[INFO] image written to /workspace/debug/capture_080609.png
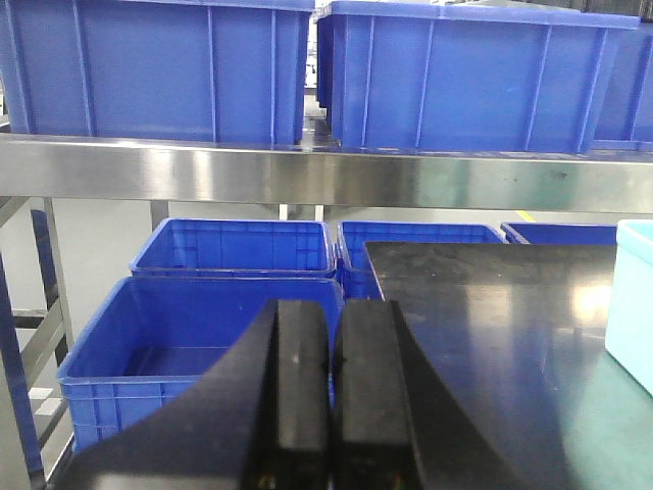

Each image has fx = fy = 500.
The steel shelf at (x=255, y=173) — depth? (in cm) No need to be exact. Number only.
54
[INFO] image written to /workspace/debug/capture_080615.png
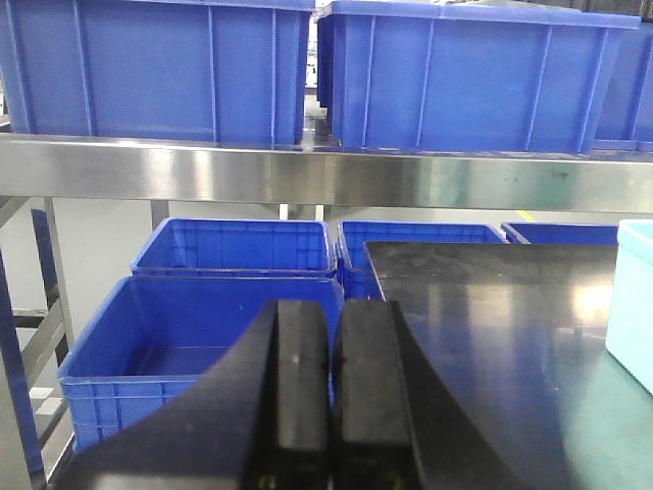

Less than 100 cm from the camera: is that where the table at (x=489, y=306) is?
Yes.
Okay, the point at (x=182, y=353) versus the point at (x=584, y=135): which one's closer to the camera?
point at (x=584, y=135)
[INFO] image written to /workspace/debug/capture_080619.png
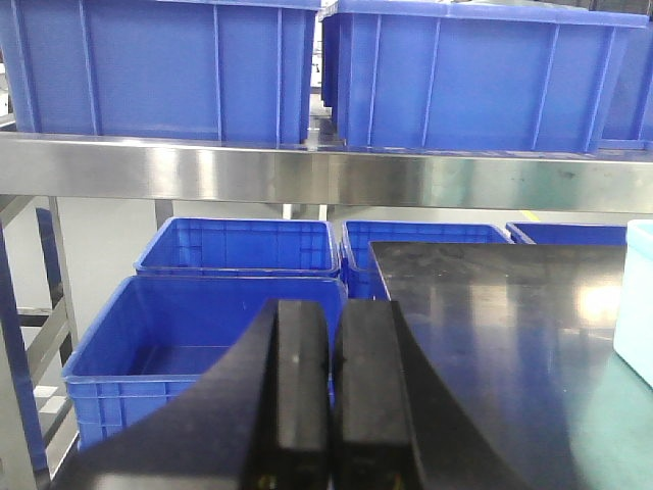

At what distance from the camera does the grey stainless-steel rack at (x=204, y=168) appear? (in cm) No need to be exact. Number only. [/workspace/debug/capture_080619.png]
53
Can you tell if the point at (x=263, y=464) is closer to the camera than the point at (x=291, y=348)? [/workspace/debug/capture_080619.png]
Yes.
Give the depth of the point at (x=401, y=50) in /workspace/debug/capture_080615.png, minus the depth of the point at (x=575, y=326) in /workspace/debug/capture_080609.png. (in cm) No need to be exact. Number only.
14
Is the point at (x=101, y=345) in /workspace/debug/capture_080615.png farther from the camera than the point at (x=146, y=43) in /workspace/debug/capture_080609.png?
Yes.
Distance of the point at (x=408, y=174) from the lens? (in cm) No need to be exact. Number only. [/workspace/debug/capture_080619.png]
55
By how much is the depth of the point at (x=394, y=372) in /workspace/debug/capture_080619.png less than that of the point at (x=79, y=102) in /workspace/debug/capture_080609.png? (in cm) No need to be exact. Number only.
45
